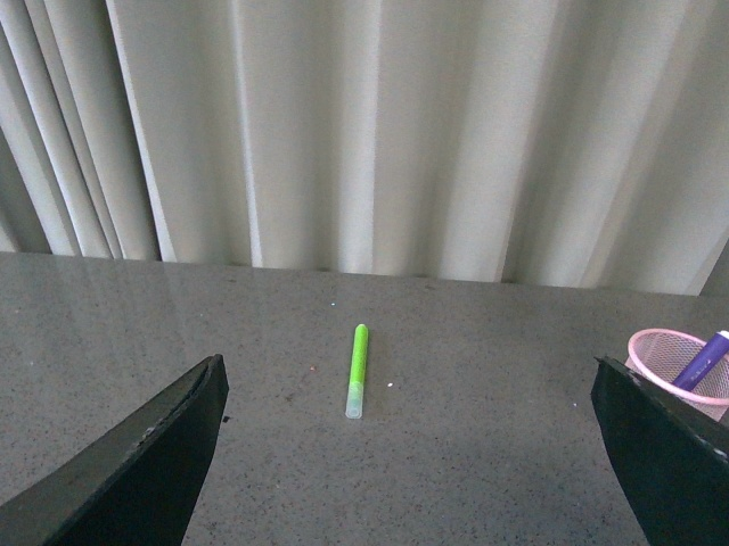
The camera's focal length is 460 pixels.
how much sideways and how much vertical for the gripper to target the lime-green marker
Left by 1.7 cm and down by 25.8 cm

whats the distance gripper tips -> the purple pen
42.6 cm

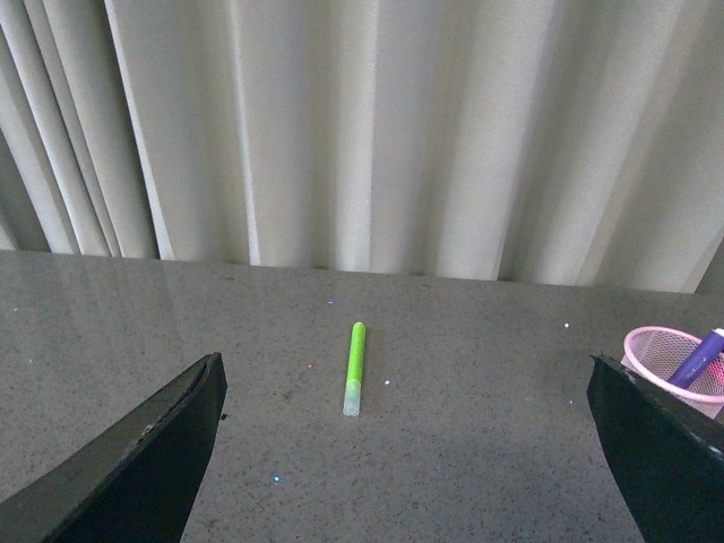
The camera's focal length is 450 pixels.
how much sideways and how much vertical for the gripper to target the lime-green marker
Left by 1.7 cm and down by 25.6 cm

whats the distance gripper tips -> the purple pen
43.7 cm

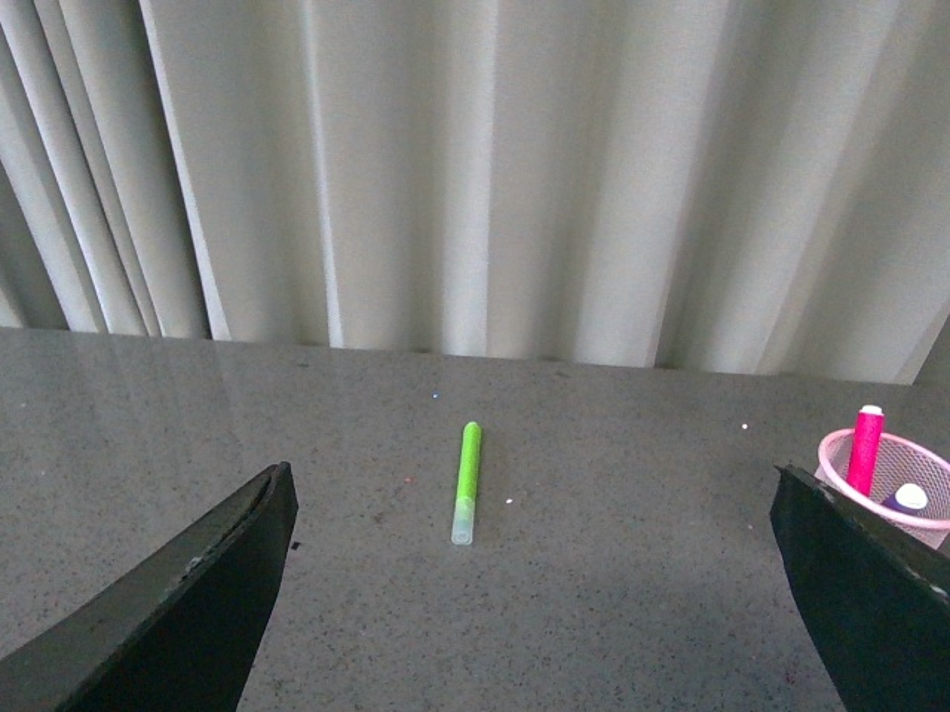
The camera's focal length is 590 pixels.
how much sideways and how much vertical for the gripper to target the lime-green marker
Left by 1.7 cm and down by 26.0 cm

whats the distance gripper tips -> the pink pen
38.9 cm

